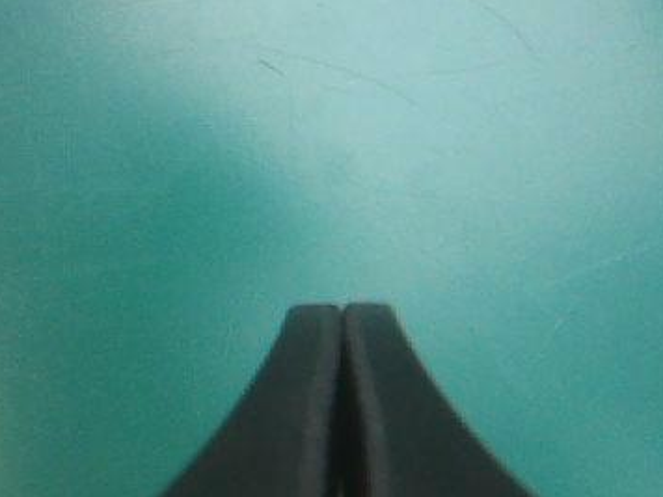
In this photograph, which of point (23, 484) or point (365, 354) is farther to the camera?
point (23, 484)

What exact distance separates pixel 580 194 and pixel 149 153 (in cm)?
13.8

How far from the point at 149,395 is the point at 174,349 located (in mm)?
16

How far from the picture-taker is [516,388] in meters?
0.306

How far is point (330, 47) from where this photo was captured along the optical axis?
11.10 inches

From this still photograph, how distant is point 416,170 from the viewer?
11.48 inches

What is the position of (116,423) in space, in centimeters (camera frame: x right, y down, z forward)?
(-6.5, 5.2, 28.9)

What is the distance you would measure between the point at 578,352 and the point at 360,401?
0.227 m

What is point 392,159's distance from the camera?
0.290m

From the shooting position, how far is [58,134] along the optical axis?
0.902 feet

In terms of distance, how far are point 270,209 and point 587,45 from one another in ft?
0.379

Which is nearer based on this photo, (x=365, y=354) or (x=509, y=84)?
(x=365, y=354)

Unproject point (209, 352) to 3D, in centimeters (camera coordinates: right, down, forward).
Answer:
(-3.7, 3.2, 29.0)

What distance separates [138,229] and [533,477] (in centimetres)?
14.9

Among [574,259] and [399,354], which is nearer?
[399,354]

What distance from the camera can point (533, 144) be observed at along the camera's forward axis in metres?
0.296

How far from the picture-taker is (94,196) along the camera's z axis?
27.9 centimetres

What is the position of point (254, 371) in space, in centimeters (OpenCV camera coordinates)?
(-2.4, 3.8, 29.3)

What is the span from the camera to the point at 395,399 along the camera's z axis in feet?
0.307

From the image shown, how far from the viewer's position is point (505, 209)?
298 millimetres

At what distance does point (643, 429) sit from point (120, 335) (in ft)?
0.563
